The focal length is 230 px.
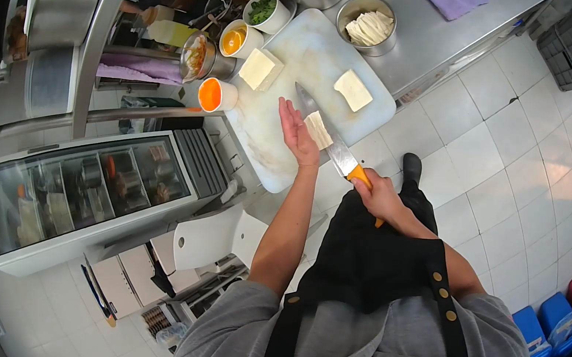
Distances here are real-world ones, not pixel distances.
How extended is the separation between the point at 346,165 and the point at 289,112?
170mm

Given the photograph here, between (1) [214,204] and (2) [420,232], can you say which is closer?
(2) [420,232]

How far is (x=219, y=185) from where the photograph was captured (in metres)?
1.582

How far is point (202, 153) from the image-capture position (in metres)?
1.562

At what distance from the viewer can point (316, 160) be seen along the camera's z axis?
46.3 centimetres

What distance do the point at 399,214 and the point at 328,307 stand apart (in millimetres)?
249

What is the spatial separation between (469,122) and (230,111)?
1208mm

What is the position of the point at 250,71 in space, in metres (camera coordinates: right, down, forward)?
(-0.089, -0.258, 0.507)

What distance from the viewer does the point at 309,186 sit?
0.463 m

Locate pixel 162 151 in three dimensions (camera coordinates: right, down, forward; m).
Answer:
(-0.884, -0.184, 1.450)

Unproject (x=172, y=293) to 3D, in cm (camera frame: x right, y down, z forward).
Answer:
(-63.7, 64.0, 103.9)

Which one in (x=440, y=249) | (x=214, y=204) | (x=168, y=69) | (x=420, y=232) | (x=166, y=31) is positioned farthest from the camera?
(x=214, y=204)

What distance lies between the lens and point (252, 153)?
61.5 centimetres

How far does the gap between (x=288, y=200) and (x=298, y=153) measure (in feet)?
0.316

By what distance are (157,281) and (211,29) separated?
4.071 feet

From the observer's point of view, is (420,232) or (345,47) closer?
(420,232)

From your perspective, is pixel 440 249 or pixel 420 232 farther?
pixel 420 232

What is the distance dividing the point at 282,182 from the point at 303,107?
0.196m

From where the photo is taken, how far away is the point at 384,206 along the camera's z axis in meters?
0.408

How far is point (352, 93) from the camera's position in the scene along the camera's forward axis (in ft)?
1.419

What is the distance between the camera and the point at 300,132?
0.457m

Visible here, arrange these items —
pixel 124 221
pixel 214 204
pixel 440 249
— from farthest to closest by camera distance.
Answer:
pixel 214 204 → pixel 124 221 → pixel 440 249

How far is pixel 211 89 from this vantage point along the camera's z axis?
60.6cm
